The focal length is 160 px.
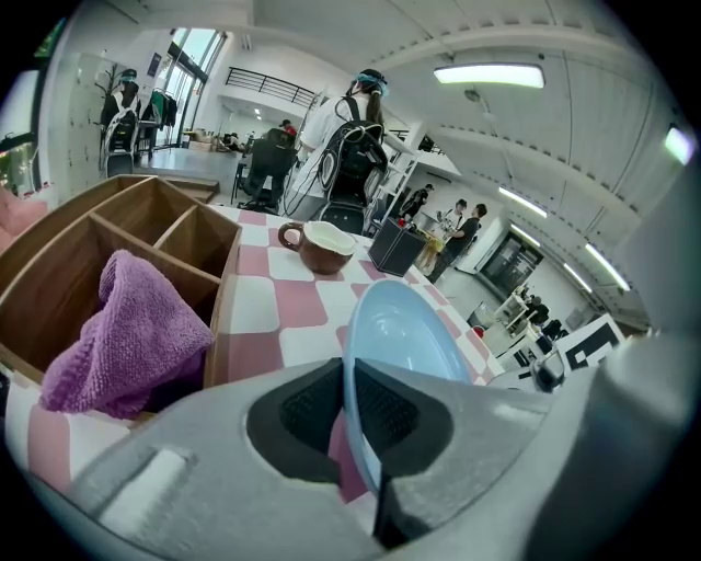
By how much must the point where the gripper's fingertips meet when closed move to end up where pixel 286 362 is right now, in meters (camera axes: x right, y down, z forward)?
(-0.067, 0.031, 0.041)

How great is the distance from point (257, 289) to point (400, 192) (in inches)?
135.41

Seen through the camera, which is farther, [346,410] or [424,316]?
[424,316]

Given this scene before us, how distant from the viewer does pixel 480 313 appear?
1.839 meters

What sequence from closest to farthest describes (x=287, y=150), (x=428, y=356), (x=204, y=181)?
(x=428, y=356)
(x=287, y=150)
(x=204, y=181)

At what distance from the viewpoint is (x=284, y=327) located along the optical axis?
18.1cm

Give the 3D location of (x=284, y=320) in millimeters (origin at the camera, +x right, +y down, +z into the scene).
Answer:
(-73, 51, 188)

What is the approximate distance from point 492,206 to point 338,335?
554.5cm

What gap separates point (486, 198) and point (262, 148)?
5.322 m

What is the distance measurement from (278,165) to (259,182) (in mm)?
279

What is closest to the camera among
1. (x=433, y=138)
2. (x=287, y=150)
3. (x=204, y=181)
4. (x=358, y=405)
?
(x=358, y=405)

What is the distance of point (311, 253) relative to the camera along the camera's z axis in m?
0.262

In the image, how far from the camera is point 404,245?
370mm

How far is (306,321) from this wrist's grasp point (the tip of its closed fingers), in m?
0.108

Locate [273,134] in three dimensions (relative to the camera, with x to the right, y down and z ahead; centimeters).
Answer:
(-70.0, -140.4, 123.9)

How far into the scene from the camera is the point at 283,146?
131.8cm

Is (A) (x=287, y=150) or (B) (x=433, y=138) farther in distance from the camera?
(B) (x=433, y=138)

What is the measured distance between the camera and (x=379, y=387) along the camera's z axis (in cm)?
7.6

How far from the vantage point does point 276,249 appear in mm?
293

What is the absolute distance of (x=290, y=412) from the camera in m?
0.060

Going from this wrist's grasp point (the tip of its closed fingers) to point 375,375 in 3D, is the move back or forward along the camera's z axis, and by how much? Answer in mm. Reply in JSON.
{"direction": "back", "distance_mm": 26}

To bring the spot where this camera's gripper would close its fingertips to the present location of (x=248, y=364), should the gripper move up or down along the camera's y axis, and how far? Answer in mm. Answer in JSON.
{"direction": "down", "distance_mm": 27}

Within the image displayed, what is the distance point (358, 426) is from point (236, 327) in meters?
0.148

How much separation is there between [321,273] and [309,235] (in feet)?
0.234

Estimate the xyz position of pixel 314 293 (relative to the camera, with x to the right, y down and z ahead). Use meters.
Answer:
(-0.046, 0.023, 0.249)

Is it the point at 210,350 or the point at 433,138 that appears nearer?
the point at 210,350

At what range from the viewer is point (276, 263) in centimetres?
26.3
